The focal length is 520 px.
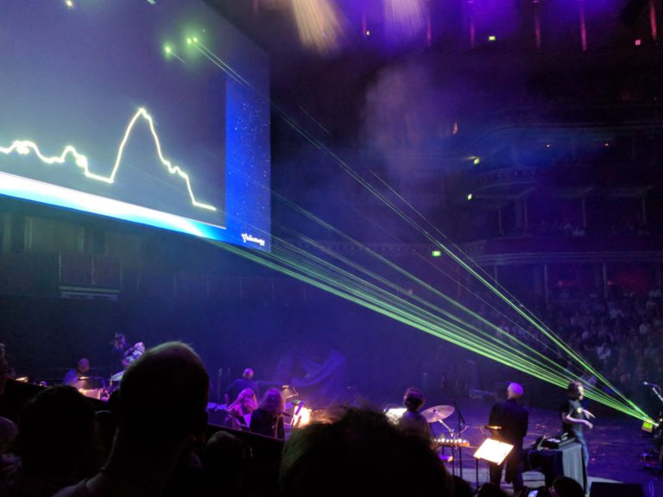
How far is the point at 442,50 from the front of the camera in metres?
24.7

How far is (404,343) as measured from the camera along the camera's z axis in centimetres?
2019

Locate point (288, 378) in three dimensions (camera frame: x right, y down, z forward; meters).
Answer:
(-1.34, 4.05, 16.08)

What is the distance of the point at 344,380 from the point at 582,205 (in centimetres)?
1501

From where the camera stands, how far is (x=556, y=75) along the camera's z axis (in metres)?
26.9

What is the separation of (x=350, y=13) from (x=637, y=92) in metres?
20.0

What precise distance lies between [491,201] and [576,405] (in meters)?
18.9

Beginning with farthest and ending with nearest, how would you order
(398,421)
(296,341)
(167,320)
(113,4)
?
(296,341)
(167,320)
(113,4)
(398,421)

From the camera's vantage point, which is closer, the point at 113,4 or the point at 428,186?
the point at 113,4

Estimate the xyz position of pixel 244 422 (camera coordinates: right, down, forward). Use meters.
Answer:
(-1.30, 2.60, 7.67)

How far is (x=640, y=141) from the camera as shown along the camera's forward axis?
80.2 ft

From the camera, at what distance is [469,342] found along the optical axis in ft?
66.2

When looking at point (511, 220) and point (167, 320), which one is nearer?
point (167, 320)

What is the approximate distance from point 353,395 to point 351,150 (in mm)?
11996

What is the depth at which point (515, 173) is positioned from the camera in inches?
928

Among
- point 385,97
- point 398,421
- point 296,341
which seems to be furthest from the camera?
point 385,97

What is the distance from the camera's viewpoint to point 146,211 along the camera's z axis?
7.58 m

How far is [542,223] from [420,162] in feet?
21.6

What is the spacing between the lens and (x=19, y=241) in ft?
34.3

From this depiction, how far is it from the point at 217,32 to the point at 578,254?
63.3 feet

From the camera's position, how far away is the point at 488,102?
27.6 m

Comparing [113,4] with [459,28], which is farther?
[459,28]

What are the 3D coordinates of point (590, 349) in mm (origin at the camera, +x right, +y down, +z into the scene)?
(8427, 3282, 17077)
